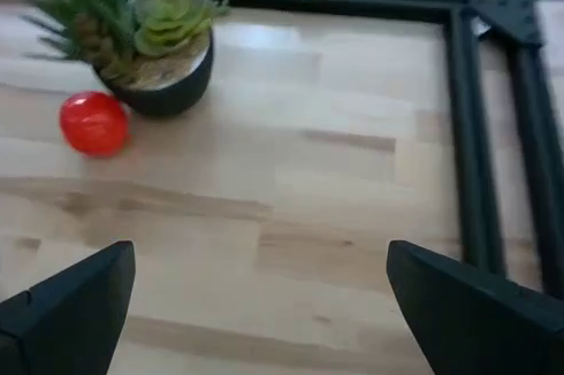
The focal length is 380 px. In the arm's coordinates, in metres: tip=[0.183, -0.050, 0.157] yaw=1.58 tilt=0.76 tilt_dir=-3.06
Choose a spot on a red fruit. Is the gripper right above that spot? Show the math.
Red fruit: at (93, 120)
Where the gripper would land: (270, 313)
Gap right in the picture ≈ -0.136 m
Gap up in the picture ≈ 0.145 m
Picture right, in the arm's axes = (cos(yaw), sin(yaw)) = (cos(1.58), sin(1.58)) = (-0.009, 1.000)
Picture up, in the arm's axes = (-sin(yaw), cos(yaw)) = (-1.000, -0.009)
Move = gap right × picture right + gap up × picture up = -0.136 × (-0.009, 1.000) + 0.145 × (-1.000, -0.009) = (-0.144, -0.137) m
Goal = tip + move = (0.183, -0.050) + (-0.144, -0.137) = (0.039, -0.187) m
Distance to move = √((-0.144)² + (-0.137)²) = 0.199 m
Lined up (within 0.02 m)? 0.199 ≥ 0.02, so no
